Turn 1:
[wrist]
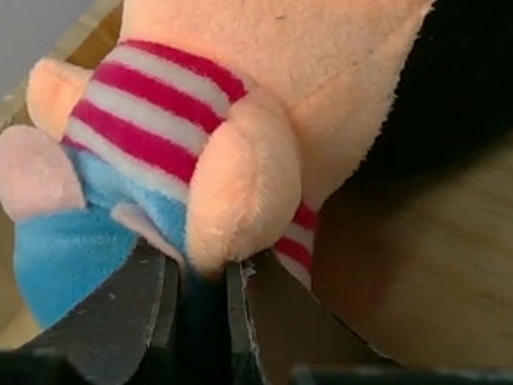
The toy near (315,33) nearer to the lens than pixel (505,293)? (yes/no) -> yes
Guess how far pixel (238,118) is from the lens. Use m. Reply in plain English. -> The distance between the lens and pixel (238,118) is 0.118 m.
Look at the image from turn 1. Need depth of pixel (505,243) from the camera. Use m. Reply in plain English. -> Pixel (505,243) has a depth from the camera of 0.163 m.
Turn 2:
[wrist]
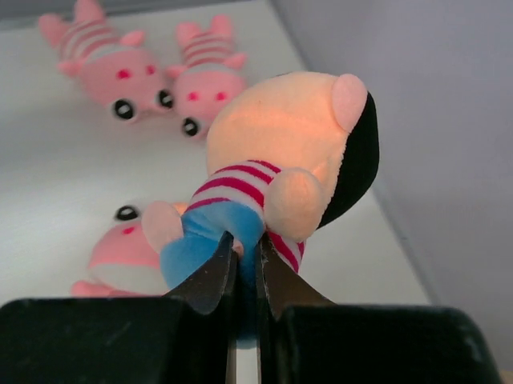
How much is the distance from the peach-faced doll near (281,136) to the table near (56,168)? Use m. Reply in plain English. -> A straight line from the peach-faced doll near (281,136) to the table near (56,168) would be 0.412 m long.
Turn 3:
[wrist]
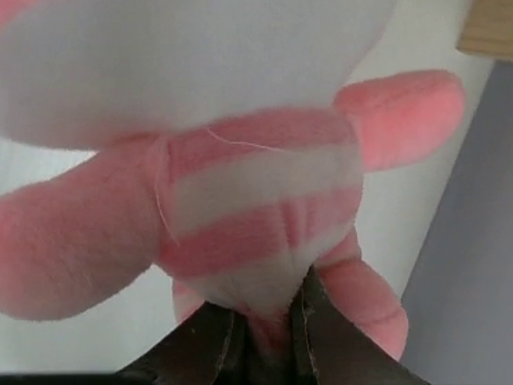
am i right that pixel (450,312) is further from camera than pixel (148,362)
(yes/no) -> yes
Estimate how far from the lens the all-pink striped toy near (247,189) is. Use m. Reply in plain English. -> The distance between the lens and the all-pink striped toy near (247,189) is 0.103 m.
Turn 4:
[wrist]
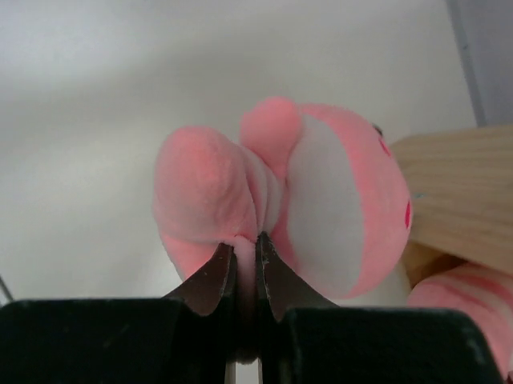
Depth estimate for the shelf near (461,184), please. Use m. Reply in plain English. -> The camera sees the shelf near (461,184) at a depth of 0.242 m.
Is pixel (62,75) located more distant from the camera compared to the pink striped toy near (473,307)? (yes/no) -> yes
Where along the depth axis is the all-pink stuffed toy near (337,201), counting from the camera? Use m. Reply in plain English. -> In this image, the depth of the all-pink stuffed toy near (337,201) is roughly 0.158 m.
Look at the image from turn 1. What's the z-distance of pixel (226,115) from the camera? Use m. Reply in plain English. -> From where the picture was taken, pixel (226,115) is about 0.120 m away.
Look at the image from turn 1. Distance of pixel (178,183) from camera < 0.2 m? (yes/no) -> yes
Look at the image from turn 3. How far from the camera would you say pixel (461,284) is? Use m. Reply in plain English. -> The camera's distance to pixel (461,284) comes out to 0.547 m.
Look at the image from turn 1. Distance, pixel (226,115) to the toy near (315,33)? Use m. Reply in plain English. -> The direct distance between pixel (226,115) and the toy near (315,33) works out to 0.024 m.
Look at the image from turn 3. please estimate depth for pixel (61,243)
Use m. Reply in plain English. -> The camera is separated from pixel (61,243) by 0.092 m.
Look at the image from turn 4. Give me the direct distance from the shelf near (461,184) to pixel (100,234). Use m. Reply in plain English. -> Taking depth into account, the shelf near (461,184) and pixel (100,234) are 0.393 m apart.
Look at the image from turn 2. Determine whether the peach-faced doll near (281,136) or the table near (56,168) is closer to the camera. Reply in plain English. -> Of the peach-faced doll near (281,136) and the table near (56,168), nearest the camera position is the peach-faced doll.
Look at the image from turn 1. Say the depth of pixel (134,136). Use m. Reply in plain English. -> The depth of pixel (134,136) is 0.121 m.
